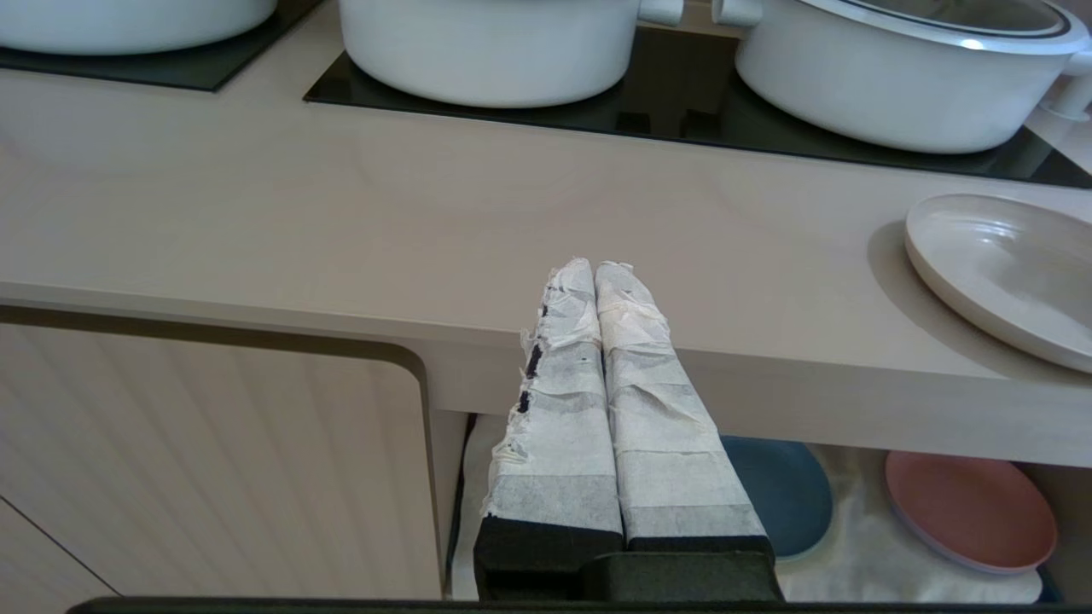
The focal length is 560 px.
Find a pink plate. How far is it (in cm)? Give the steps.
Pixel: (972, 512)
Edge pixels: (893, 506), (1055, 522)
Apparent size = sqrt((1055 - 893)**2 + (522 - 506)**2) = 163 px
Physical size ~ 20.3 cm
Depth = focal length * physical size / apparent size = 560 * 20.3 / 163 = 69.7 cm
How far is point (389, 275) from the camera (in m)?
0.359
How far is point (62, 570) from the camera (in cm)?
63.6
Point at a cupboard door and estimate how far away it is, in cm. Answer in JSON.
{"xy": [205, 460], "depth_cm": 45.1}
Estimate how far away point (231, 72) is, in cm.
54.9
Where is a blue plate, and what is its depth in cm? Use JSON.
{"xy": [786, 494], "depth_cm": 74.3}
